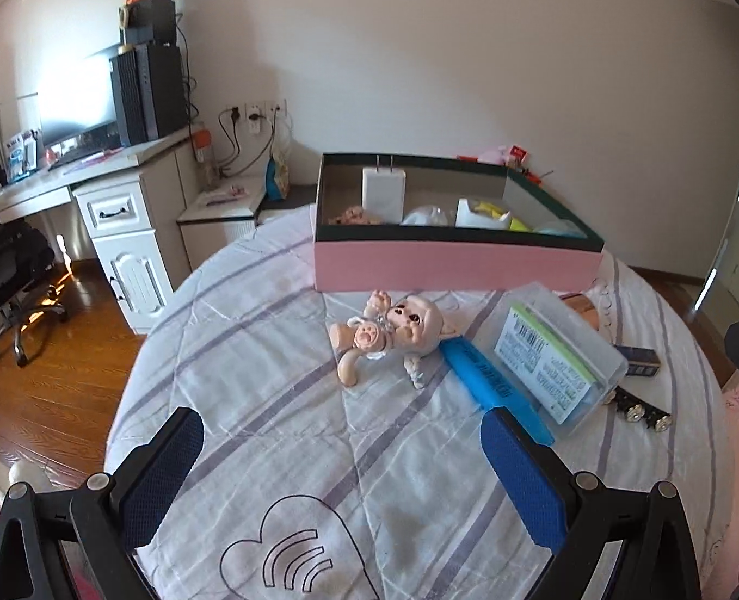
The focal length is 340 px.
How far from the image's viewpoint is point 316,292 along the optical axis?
10.65 inches

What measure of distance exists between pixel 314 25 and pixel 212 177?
0.757 metres

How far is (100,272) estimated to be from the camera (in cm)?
149.1

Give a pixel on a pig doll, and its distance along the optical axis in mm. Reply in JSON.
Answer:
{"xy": [391, 333], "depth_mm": 196}

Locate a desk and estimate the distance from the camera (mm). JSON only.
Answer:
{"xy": [75, 173], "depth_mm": 707}

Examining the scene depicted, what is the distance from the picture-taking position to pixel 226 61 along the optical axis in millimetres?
1007

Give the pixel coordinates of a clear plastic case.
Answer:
(560,355)

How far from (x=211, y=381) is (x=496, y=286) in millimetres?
243

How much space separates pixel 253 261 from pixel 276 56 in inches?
47.58

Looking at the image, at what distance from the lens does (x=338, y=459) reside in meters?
0.156

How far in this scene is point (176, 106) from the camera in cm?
96.5

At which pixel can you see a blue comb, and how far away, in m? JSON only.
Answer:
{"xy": [489, 385], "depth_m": 0.187}

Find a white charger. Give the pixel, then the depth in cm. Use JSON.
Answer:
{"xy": [383, 195], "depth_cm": 30.2}

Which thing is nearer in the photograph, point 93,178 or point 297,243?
point 297,243

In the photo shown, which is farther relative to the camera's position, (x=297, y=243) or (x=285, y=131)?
(x=285, y=131)

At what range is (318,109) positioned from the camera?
46.87 inches

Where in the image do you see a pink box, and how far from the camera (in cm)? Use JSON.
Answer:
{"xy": [456, 268], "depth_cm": 27.2}

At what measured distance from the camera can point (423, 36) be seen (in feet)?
3.360

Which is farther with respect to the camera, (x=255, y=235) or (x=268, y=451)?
(x=255, y=235)

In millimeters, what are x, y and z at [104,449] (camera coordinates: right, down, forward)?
(-843, 478, 745)

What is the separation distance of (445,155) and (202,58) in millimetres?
1126

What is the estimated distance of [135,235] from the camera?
882mm

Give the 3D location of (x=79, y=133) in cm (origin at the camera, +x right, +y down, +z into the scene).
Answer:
(-123.2, -75.5, 90.3)
